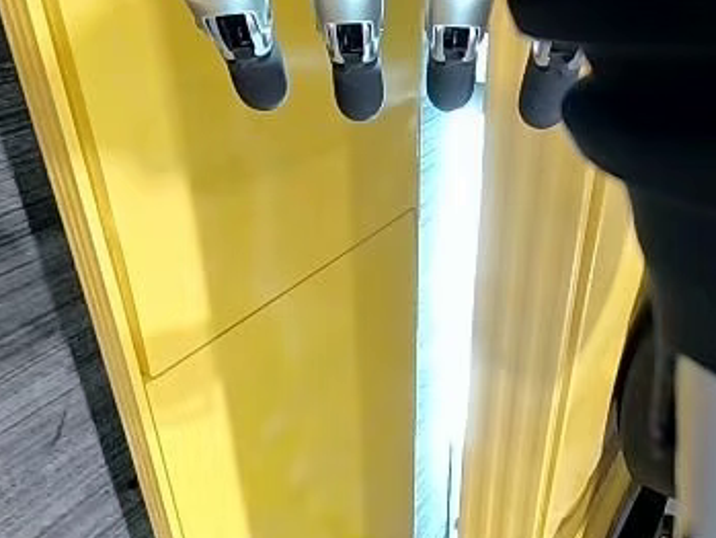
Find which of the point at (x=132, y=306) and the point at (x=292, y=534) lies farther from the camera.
point at (x=292, y=534)
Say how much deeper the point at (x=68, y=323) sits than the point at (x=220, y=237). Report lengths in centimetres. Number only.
10.0
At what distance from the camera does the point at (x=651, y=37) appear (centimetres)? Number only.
5.3
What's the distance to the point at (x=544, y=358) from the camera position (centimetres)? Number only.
25.8
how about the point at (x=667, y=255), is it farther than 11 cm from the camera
Nope
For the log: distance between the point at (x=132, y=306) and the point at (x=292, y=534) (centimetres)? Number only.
42.7
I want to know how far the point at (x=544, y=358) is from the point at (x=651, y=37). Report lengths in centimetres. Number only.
21.9
